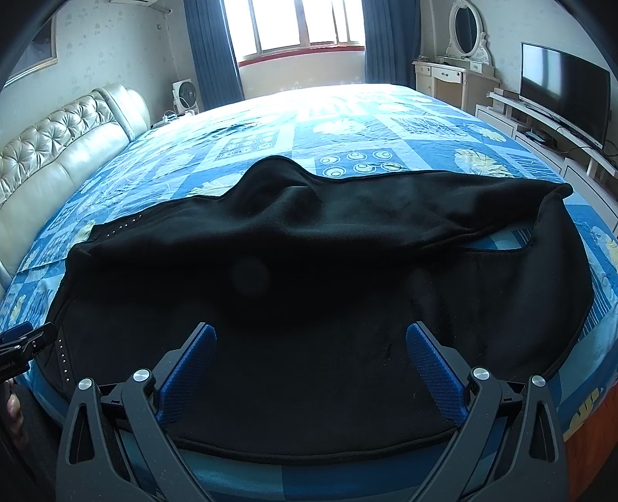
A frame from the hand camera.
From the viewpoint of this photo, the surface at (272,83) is 231.6 cm away.
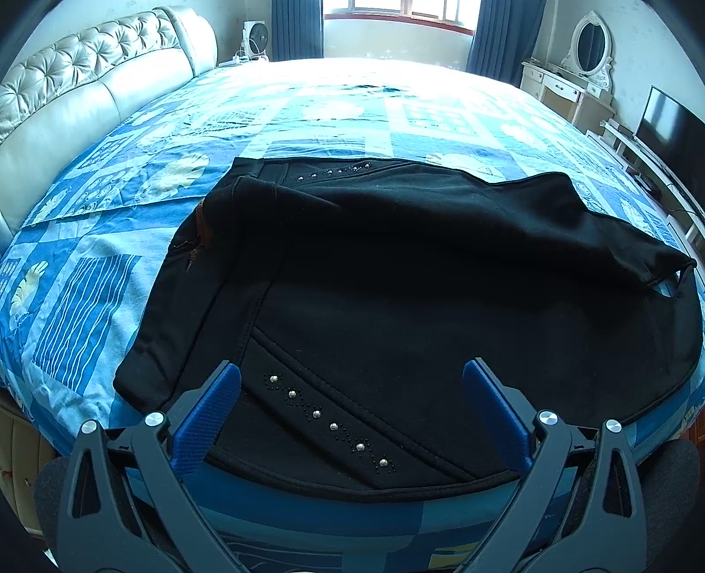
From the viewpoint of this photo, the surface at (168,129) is 47.8 cm away.
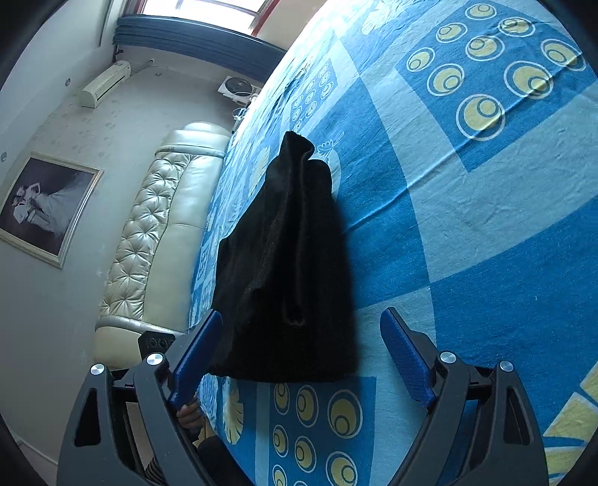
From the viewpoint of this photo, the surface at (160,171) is 131.9 cm away.
